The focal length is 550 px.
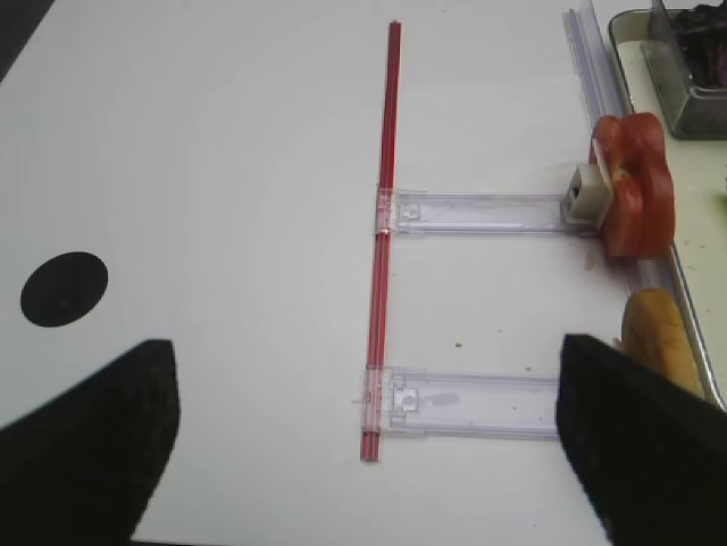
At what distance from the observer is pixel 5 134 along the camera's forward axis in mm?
487

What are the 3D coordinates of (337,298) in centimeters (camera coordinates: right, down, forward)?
(-1.8, 3.5, 37.4)

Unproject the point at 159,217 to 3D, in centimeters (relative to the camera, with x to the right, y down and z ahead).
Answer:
(-15.5, -2.1, 42.3)

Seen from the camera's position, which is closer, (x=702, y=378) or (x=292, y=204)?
(x=702, y=378)

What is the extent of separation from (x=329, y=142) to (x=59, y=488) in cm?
39.5

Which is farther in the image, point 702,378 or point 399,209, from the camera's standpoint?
point 399,209

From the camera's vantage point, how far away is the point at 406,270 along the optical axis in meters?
0.383

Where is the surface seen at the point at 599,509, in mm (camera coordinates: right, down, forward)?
(44, 49, 105)

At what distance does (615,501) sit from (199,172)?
0.403 metres

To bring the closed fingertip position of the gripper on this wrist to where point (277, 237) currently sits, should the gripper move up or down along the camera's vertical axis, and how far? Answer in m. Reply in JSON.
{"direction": "up", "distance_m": 0.034}

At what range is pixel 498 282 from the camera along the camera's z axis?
0.372 metres

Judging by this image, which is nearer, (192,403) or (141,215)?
(192,403)

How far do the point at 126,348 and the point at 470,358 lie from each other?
22.2cm

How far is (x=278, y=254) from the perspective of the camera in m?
0.397

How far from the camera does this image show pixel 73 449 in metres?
0.082

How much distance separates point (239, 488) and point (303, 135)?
27.1 centimetres

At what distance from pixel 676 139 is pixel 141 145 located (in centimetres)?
42.6

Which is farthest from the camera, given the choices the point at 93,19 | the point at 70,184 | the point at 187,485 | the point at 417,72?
the point at 93,19

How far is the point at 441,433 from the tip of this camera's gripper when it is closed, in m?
0.219

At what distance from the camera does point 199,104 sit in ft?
1.610

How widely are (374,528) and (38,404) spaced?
220 mm

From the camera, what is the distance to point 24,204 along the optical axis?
441 mm

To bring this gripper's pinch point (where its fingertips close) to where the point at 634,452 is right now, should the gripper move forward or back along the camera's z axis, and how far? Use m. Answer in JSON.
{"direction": "back", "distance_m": 0.029}

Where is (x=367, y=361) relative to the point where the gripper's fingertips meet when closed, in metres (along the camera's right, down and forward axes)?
(0.000, 0.044, 0.226)

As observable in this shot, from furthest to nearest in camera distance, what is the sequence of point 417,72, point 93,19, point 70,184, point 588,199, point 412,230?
point 93,19 → point 417,72 → point 70,184 → point 412,230 → point 588,199

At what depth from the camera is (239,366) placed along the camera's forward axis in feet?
1.154

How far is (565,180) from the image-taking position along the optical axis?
41.6 cm
